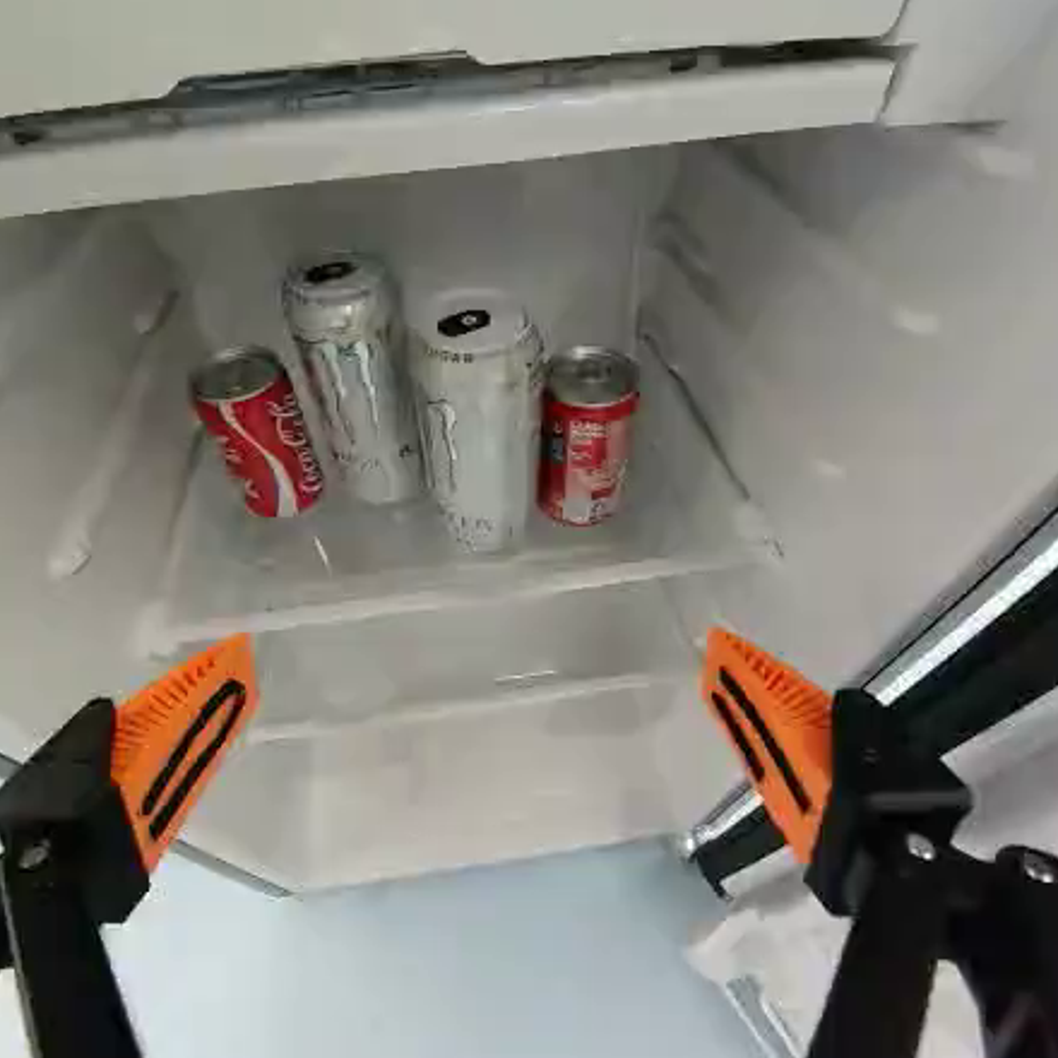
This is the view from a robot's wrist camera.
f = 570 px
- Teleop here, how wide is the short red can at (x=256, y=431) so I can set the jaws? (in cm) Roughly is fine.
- Just about 5 centimetres.
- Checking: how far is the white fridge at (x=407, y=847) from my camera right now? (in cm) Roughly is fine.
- 60 centimetres, roughly.
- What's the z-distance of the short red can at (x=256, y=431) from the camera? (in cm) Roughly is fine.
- It's roughly 34 centimetres from the lens.
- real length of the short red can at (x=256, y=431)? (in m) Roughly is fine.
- Maybe 0.11 metres.
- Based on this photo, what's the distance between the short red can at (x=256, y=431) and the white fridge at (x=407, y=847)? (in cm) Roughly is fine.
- About 47 centimetres apart.
